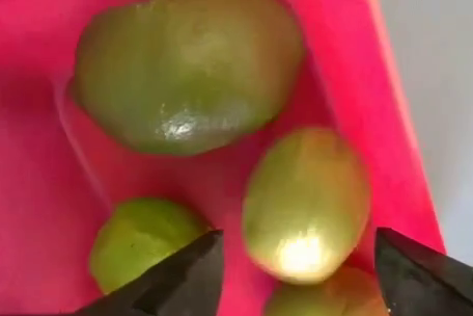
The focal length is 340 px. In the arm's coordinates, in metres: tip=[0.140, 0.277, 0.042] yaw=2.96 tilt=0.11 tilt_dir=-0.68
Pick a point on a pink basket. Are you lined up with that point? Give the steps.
Pink basket: at (53, 154)
Going straight down, the gripper lands at: (307, 243)
Gap right in the image ≈ -0.104 m
Gap up in the image ≈ 0.022 m
Image right, in the arm's axes = (cos(yaw), sin(yaw)) = (cos(2.96), sin(2.96)) = (-0.984, 0.181)
Image up, in the arm's axes = (-sin(yaw), cos(yaw)) = (-0.181, -0.984)
Move = gap right × image right + gap up × image up = -0.104 × (-0.984, 0.181) + 0.022 × (-0.181, -0.984) = (0.098, -0.040) m
Target = tip + move = (0.140, 0.277) + (0.098, -0.040) = (0.238, 0.237) m
Length of the move = √(0.098² + (-0.040)²) = 0.106 m
Lined up (within 0.02 m)? 0.106 ≥ 0.02, so no
